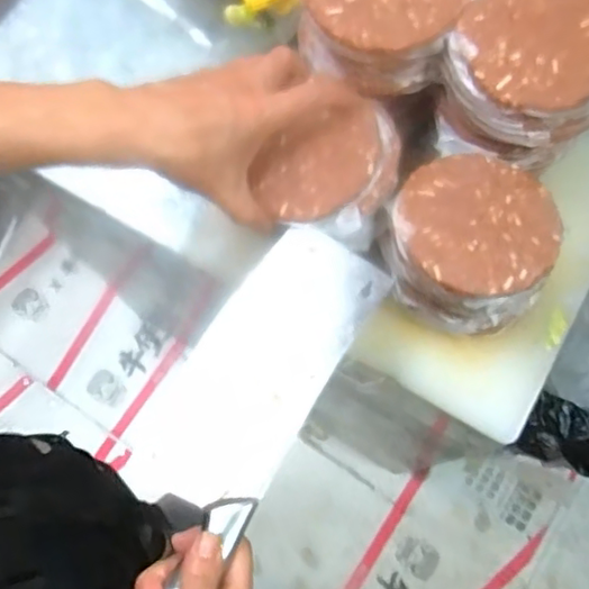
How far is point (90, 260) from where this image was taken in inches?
55.51

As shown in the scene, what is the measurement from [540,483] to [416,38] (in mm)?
1021

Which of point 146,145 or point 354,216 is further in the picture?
point 354,216

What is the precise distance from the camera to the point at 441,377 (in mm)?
538

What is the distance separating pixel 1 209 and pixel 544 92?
1.259 metres

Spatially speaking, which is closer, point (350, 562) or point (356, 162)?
point (356, 162)

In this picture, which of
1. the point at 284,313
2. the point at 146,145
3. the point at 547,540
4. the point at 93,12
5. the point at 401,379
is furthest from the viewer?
the point at 547,540

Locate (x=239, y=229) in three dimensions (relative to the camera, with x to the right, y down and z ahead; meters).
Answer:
(-0.048, -0.057, 0.597)

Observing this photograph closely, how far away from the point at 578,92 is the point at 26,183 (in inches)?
49.02

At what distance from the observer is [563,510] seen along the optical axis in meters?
1.230

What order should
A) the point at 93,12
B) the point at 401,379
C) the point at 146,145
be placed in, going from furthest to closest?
the point at 93,12
the point at 401,379
the point at 146,145

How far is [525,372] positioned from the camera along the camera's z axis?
1.755ft

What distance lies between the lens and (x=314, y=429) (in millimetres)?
1270

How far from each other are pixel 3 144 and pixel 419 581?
1.102 m

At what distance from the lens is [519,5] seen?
0.420 m

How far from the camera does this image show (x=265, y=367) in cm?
44.6

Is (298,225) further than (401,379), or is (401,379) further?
(401,379)

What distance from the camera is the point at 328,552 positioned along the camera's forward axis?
124.8 centimetres

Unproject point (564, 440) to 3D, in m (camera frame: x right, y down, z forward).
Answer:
(0.295, 0.158, 0.744)

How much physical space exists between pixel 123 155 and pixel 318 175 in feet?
0.438

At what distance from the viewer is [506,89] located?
40.9 centimetres

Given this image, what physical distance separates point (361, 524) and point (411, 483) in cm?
11.9

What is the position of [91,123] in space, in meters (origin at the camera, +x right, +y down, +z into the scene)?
(-0.116, -0.098, 0.383)
